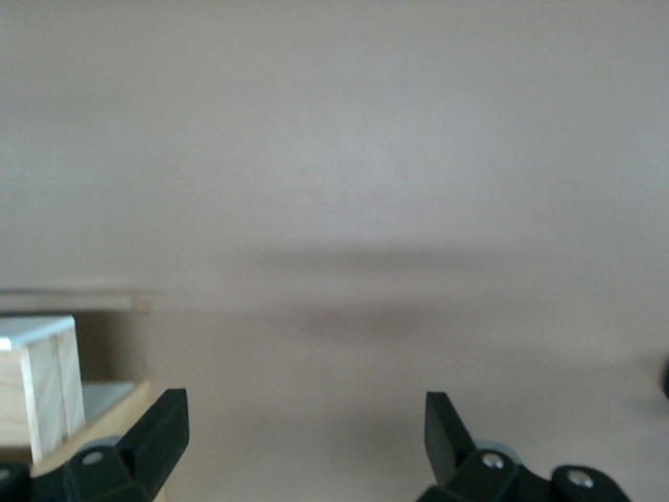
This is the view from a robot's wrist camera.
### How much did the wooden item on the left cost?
Can't tell from the photo

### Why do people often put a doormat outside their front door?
It lets people wipe dirt and water off their shoes before they go inside.

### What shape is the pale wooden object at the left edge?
Boxy, with straight edges

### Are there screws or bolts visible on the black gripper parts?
Yes, round metal fasteners can be seen on them.

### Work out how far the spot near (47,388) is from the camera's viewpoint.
40.9 centimeters

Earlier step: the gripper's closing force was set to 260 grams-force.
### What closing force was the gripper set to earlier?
260 grams-force

